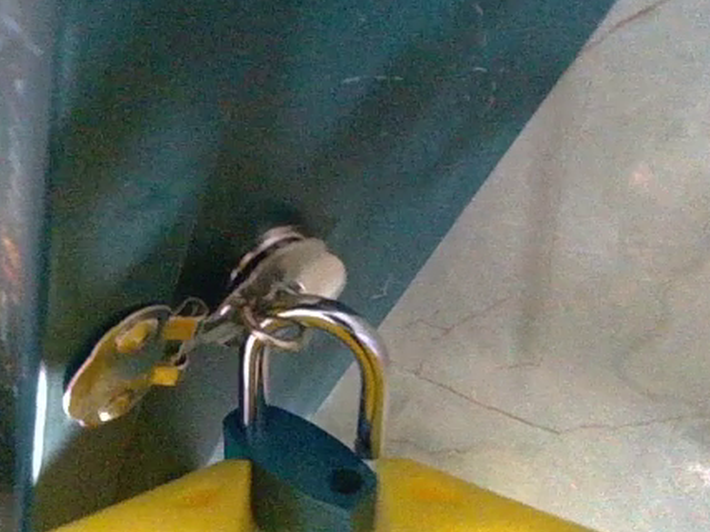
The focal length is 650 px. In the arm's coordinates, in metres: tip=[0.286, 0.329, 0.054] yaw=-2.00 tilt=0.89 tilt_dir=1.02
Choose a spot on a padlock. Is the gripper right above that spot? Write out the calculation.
Padlock: pixel (307, 471)
Spot straight below the gripper: (312, 494)
Gap right in the picture ≈ 0.002 m
Gap up in the picture ≈ 0.007 m
Picture right, in the arm's axes = (cos(yaw), sin(yaw)) = (cos(-2.00), sin(-2.00)) = (-0.416, -0.909)
Picture up, in the arm's axes = (-sin(yaw), cos(yaw)) = (0.909, -0.416)
Move = gap right × picture right + gap up × picture up = 0.002 × (-0.416, -0.909) + 0.007 × (0.909, -0.416) = (0.006, -0.005) m
Goal = tip + move = (0.286, 0.329) + (0.006, -0.005) = (0.292, 0.324) m
Distance to move = √(0.006² + (-0.005)²) = 0.008 m
Lined up (within 0.02 m)? 0.008 < 0.02, so yes
